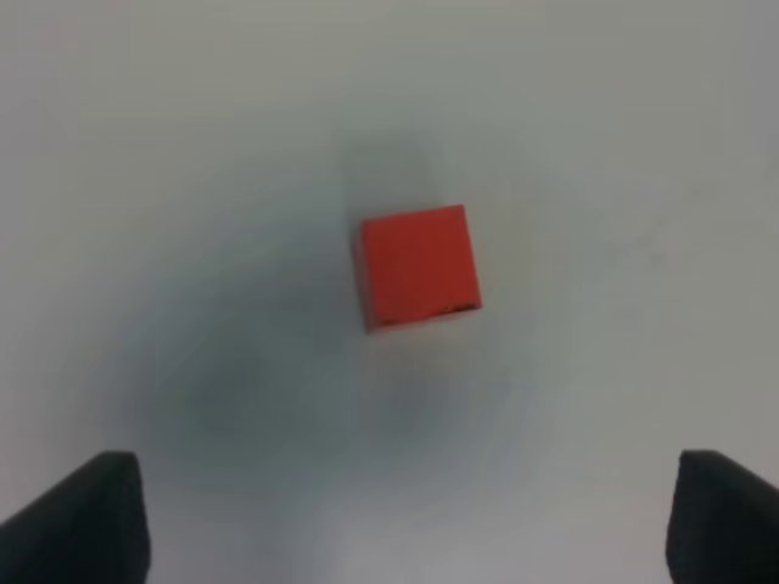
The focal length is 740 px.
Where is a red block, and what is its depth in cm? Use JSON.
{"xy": [416, 267], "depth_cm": 28.8}
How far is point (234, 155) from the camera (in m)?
0.332
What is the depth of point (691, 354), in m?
0.336
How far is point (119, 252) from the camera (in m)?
0.320
